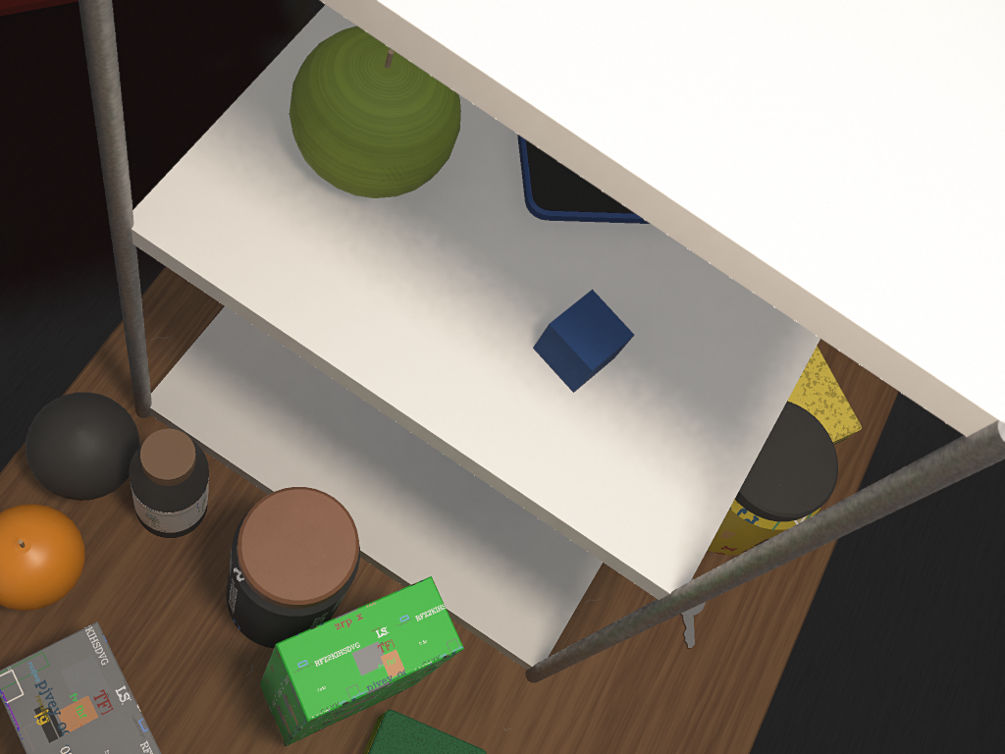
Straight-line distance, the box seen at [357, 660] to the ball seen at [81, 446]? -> It's about 228 mm.
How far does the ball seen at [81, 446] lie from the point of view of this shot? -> Roughly 697 mm from the viewpoint.
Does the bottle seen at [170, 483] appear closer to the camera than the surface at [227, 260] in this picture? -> no
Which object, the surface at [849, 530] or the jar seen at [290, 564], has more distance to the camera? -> The jar seen at [290, 564] lies farther out.
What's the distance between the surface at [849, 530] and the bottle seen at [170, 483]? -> Looks like 406 mm.
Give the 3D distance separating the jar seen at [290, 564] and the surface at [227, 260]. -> Looks like 171 mm.
